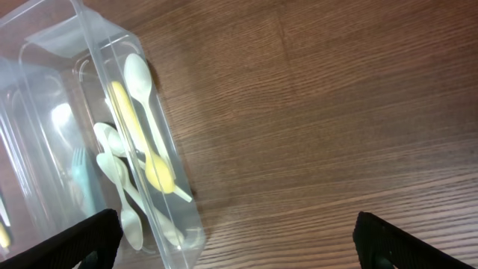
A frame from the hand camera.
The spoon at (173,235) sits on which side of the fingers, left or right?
left
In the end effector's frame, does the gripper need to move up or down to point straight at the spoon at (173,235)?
down
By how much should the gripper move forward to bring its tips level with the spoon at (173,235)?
15.9 centimeters
